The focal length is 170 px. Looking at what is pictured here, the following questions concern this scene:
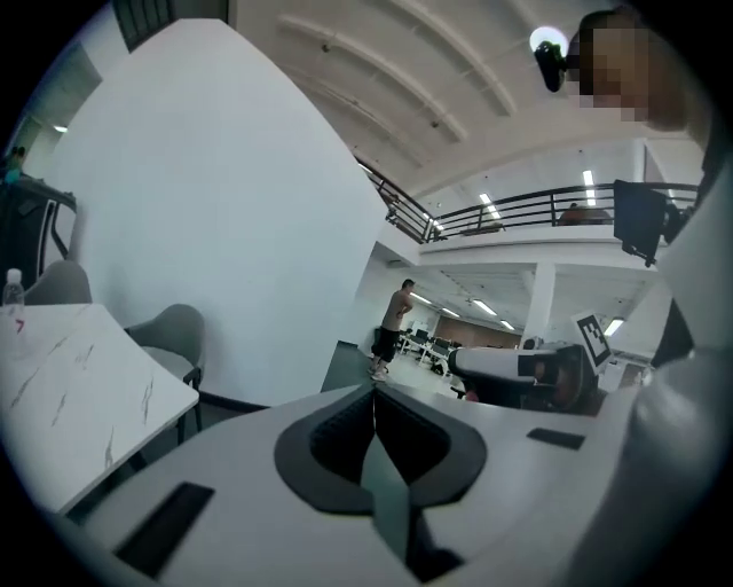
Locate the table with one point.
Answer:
(69, 390)

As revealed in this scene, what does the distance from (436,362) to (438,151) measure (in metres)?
6.634

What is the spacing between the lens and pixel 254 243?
1.015 metres

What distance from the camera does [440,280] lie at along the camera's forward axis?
4209 mm

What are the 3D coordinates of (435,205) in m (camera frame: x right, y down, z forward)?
(2.476, -3.383, 5.792)

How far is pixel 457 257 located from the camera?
8.758 feet

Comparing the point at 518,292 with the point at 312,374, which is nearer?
the point at 312,374

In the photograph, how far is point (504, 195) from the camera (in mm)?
4188

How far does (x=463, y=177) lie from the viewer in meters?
3.444

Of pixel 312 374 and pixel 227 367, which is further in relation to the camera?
pixel 312 374

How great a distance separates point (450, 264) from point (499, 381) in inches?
118.51

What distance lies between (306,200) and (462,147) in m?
4.952

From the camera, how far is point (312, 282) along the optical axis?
1.242 m

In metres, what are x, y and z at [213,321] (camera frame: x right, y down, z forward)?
(-1.044, 0.169, 0.926)

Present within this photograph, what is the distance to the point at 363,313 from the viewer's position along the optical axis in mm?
4472

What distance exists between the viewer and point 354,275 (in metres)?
1.397

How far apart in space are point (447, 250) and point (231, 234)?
3.047 meters
